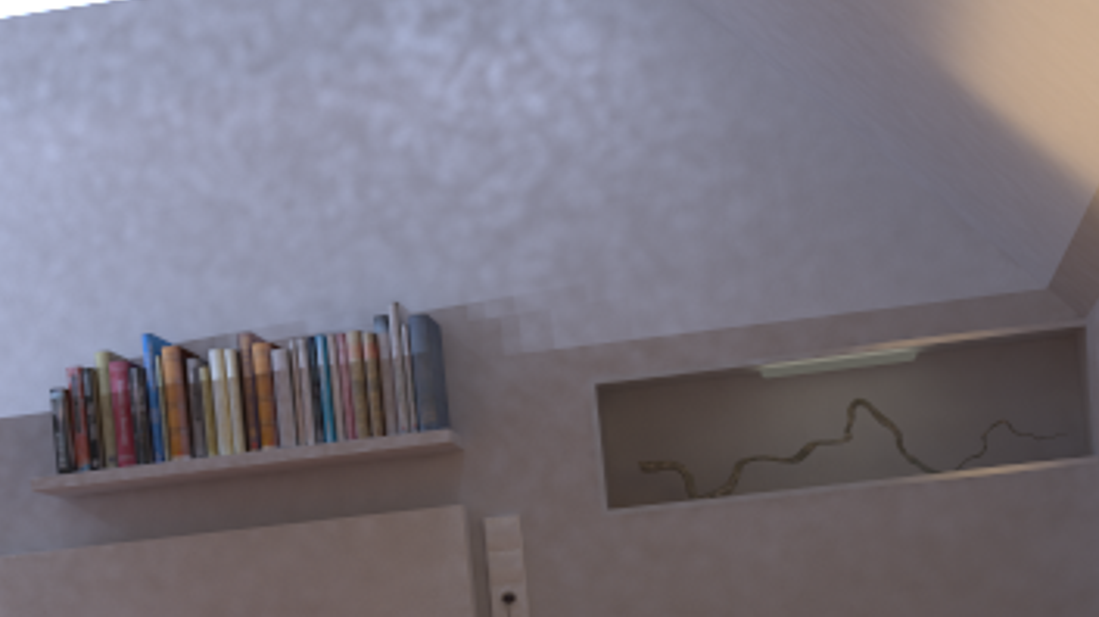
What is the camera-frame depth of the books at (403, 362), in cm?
589.6
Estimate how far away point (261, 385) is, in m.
5.887
